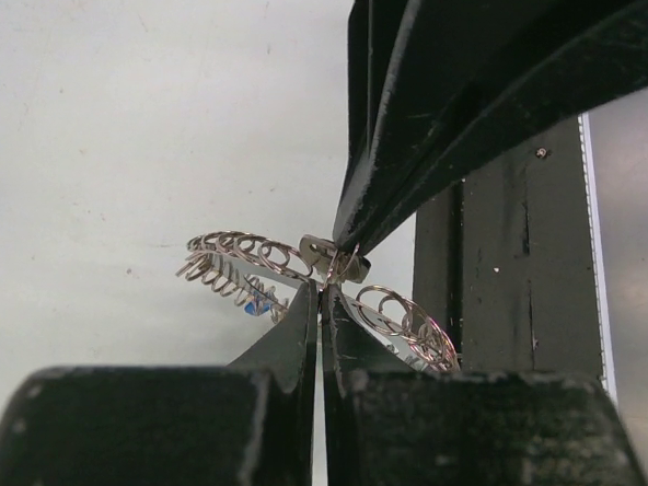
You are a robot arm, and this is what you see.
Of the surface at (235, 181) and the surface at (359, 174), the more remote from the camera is the surface at (235, 181).
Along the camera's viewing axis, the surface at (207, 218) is 40 centimetres out.
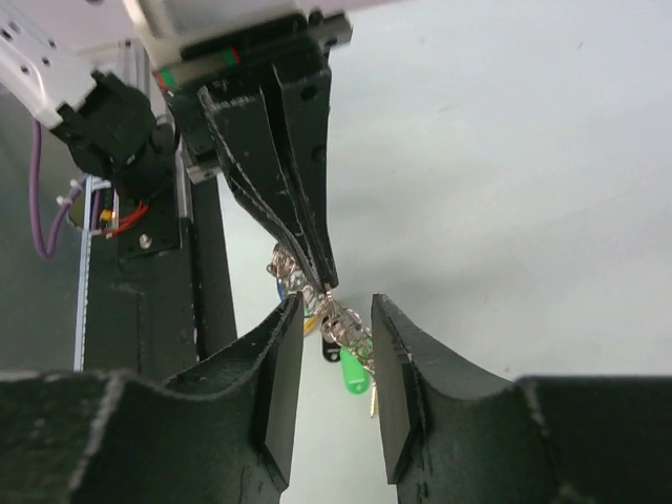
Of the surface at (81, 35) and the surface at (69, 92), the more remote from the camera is the surface at (81, 35).
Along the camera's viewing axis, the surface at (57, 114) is 37 centimetres out.
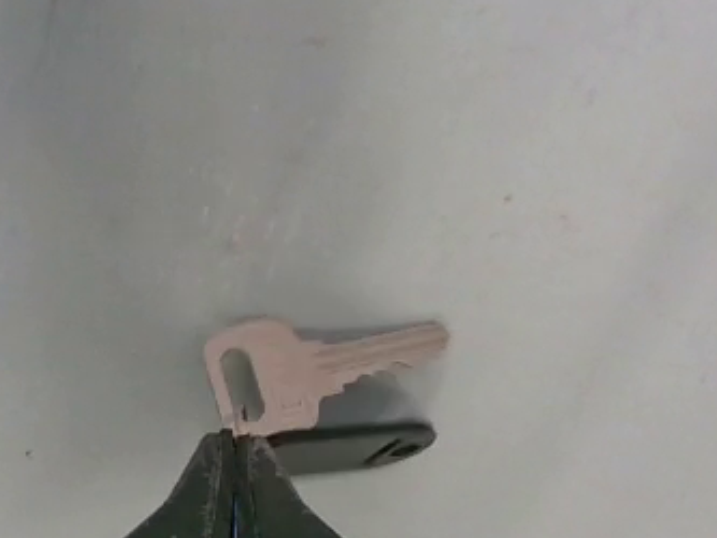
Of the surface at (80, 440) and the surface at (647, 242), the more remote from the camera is the surface at (647, 242).
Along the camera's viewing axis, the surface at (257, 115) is 16 centimetres out.
